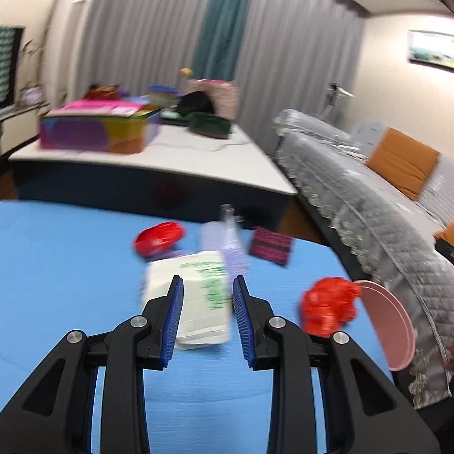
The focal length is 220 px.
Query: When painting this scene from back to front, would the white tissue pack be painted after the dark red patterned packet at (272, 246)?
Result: yes
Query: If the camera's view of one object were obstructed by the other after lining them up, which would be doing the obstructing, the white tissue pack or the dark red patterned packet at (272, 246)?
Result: the white tissue pack
